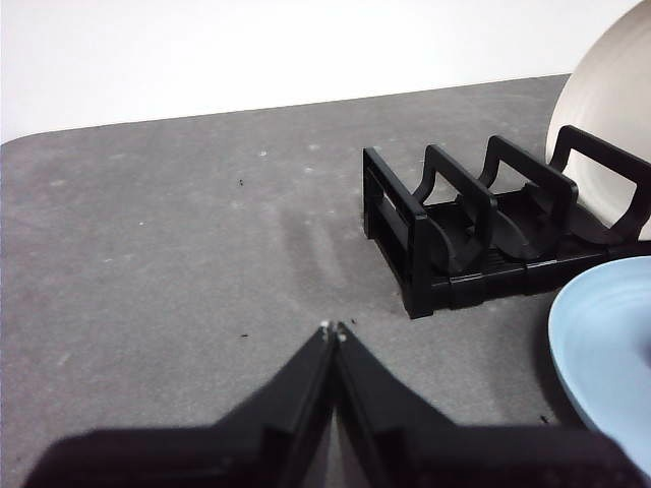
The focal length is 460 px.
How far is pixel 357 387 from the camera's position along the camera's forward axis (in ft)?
0.296

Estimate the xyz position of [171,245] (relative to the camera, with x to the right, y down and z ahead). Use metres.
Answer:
(-0.142, 0.001, 0.407)

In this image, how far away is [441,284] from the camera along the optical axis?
1.012 feet

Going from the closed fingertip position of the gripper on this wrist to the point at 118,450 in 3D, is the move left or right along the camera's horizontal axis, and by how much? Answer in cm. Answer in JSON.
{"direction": "left", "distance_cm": 2.5}

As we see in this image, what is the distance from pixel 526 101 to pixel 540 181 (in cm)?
43.8

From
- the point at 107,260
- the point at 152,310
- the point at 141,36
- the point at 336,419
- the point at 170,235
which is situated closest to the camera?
the point at 336,419

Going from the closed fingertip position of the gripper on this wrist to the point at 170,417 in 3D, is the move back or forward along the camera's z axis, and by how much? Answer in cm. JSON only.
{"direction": "forward", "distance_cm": 12.2}

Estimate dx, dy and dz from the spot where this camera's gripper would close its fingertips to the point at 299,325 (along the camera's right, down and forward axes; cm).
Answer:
(-2.3, 2.8, 18.0)

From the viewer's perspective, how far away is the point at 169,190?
503 millimetres

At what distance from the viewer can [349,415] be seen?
3.70 inches

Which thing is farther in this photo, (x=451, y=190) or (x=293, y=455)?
(x=451, y=190)

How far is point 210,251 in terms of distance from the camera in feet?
1.298

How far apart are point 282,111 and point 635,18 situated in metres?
0.483

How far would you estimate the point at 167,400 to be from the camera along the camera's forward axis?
0.265m

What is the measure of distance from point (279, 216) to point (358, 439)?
0.369m

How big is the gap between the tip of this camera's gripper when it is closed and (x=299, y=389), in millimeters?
43

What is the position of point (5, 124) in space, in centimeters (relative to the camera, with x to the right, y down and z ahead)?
(-48.7, -17.9, 68.8)

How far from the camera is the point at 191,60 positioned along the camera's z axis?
696 millimetres

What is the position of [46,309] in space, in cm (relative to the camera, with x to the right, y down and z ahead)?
(-21.0, 4.8, 34.0)

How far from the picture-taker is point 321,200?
1.531 ft

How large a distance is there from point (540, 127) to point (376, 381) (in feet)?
1.981

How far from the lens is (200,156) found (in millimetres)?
585

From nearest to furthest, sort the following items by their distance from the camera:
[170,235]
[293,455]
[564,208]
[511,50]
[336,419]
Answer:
[293,455] < [336,419] < [564,208] < [170,235] < [511,50]

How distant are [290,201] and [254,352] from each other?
208mm

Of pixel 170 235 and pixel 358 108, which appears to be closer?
pixel 170 235

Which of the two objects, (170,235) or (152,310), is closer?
(152,310)

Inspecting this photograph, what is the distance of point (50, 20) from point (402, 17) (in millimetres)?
505
